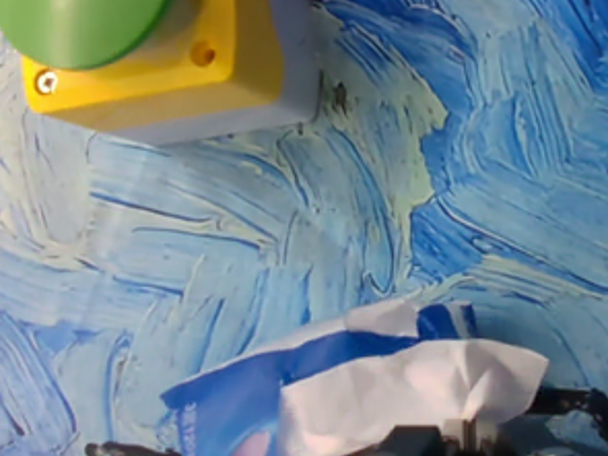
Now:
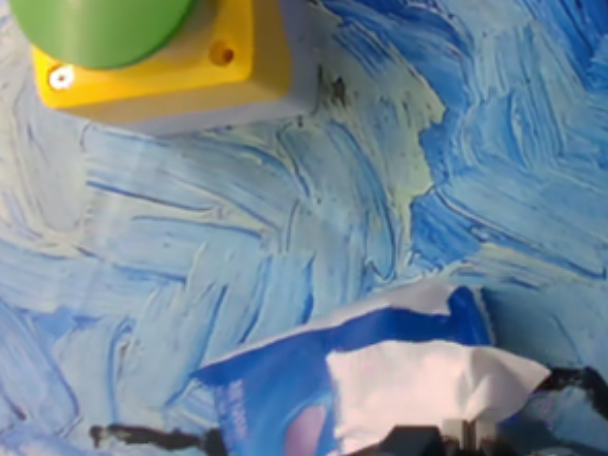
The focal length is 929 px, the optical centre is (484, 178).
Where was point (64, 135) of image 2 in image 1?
[71, 145]
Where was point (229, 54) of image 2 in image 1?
[211, 54]
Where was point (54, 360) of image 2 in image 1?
[53, 374]
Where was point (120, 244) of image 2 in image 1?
[121, 256]
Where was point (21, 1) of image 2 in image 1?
[4, 2]
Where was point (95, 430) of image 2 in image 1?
[91, 448]
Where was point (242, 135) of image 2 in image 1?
[243, 143]
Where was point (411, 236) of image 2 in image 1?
[410, 247]
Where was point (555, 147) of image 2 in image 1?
[561, 152]
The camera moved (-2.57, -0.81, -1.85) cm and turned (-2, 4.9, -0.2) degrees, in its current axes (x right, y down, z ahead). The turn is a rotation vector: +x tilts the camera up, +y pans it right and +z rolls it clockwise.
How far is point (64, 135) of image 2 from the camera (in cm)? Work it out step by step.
Same point in image 1: (71, 145)
Lens distortion: small
Without the rotation = (71, 145) rotated by (2, -4.9, 0.2) degrees = (-29, 109)
Disparity in x = -29 - 64 = -93 px
Pixels from centre = -29 - 484 = -513 px
Depth = (focal length × move right - pixels from centre × move ahead) / disparity = (929 × (-2.57) - (-513) × (-1.85)) / (-93) = (-2387.53 - 949.05) / (-93) = -3336.58 / (-93) = 35.9 cm
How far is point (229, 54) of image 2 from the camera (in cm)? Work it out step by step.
Same point in image 1: (211, 54)
Lens distortion: small
Without the rotation = (211, 54) rotated by (2, -4.9, 0.2) degrees = (121, 15)
Disparity in x = 121 - 229 = -108 px
Pixels from centre = 121 - 484 = -363 px
Depth = (focal length × move right - pixels from centre × move ahead) / disparity = (929 × (-2.57) - (-363) × (-1.85)) / (-108) = (-2387.53 - 671.55) / (-108) = -3059.08 / (-108) = 28.3 cm
